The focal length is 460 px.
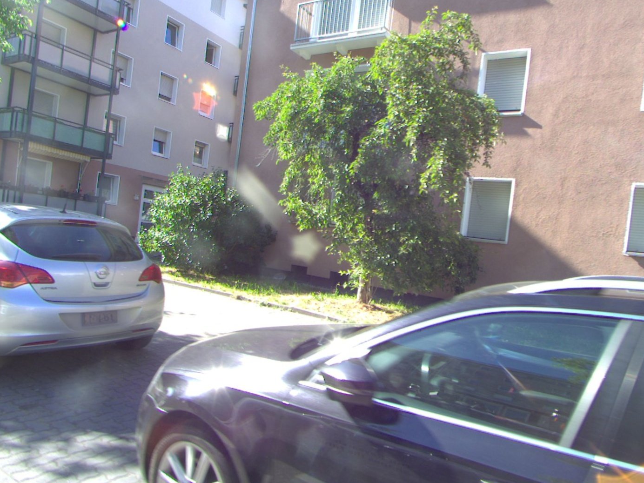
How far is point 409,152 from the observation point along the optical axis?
787 centimetres

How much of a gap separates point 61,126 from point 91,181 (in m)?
3.45

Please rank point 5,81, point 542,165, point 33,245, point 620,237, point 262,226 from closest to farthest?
point 33,245, point 620,237, point 542,165, point 262,226, point 5,81

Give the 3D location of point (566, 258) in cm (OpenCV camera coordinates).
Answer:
(506, 33, 907)

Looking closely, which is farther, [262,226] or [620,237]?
[262,226]

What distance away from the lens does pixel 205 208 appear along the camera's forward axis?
1191 cm

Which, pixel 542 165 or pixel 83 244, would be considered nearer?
pixel 83 244

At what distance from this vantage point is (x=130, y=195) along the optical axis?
24081 mm

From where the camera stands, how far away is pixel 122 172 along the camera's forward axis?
23.7 meters

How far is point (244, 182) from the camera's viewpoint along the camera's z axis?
14.5 m

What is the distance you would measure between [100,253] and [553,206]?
27.7 ft

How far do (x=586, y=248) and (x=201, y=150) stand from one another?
77.0 ft

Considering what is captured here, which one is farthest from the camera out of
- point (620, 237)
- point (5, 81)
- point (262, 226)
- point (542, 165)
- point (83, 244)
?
point (5, 81)

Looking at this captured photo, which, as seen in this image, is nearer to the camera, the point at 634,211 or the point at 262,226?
the point at 634,211

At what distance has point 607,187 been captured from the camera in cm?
872

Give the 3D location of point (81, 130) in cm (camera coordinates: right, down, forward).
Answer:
(-991, -441, 2008)

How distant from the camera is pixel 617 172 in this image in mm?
8640

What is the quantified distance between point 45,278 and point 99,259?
18.4 inches

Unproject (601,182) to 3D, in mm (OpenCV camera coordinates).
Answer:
(5590, -1144, 8786)

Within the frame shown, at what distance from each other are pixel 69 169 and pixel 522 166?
64.7ft

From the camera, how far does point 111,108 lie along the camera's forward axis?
22.9 metres

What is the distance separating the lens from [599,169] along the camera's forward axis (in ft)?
29.0

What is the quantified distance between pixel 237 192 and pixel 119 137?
12.1 metres
